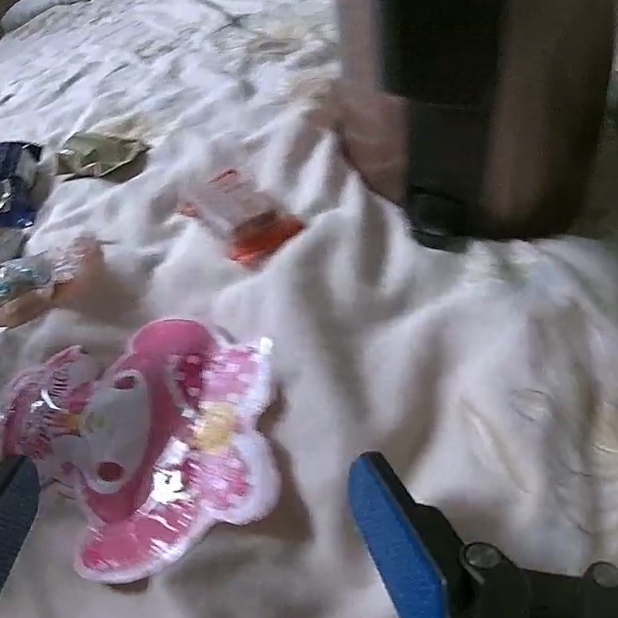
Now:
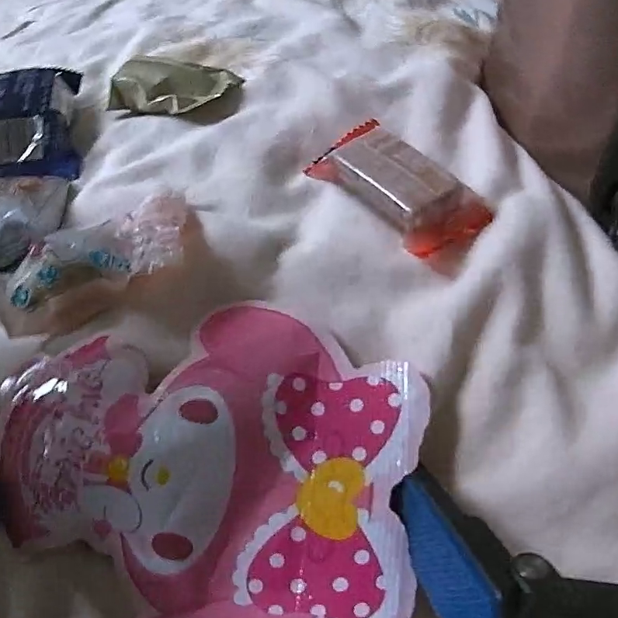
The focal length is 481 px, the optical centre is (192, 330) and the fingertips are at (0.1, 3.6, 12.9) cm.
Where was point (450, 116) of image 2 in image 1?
[295, 158]
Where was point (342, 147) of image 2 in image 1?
[202, 191]
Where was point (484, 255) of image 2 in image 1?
[284, 257]
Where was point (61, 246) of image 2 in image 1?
[11, 269]
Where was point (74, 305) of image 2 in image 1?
[23, 307]
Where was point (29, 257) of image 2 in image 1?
out of view
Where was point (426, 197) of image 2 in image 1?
[241, 219]
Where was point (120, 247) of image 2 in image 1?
[48, 267]
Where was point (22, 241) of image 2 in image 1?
out of view
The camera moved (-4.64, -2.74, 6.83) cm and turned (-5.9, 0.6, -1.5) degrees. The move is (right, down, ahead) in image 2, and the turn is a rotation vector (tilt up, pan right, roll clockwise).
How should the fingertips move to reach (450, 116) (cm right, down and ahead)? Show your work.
Match in image 1: (295, 158)
Lens distortion: too large to triangulate
Depth by eye ≈ 15.1 cm
Right of the camera ≈ 9.9 cm
Down from the camera ≈ -8.2 cm
Offset = (right, down, depth) - fingertips = (9.9, -8.2, 15.1) - (0.1, 3.6, 12.9) = (9.8, -11.8, 2.2) cm
Between the fingers? no
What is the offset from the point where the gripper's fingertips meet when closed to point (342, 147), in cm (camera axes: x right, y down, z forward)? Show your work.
Match in image 1: (202, 191)
Lens distortion: too large to triangulate
Depth by eye ≈ 14.7 cm
Right of the camera ≈ 5.0 cm
Down from the camera ≈ -6.1 cm
Offset = (right, down, depth) - fingertips = (5.0, -6.1, 14.7) - (0.1, 3.6, 12.9) = (4.9, -9.7, 1.8) cm
Between the fingers? no
